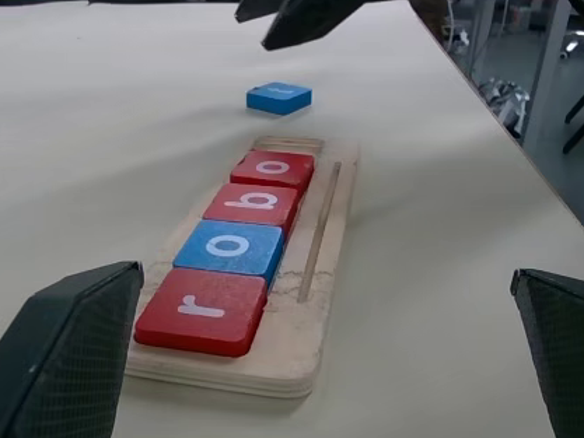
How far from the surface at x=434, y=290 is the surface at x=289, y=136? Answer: 13.2 cm
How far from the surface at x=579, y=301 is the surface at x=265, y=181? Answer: 14.5 cm
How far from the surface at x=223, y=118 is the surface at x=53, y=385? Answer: 24.4 cm
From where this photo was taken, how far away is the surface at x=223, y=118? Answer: 29.4 cm
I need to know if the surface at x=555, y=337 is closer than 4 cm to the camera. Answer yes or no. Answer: No
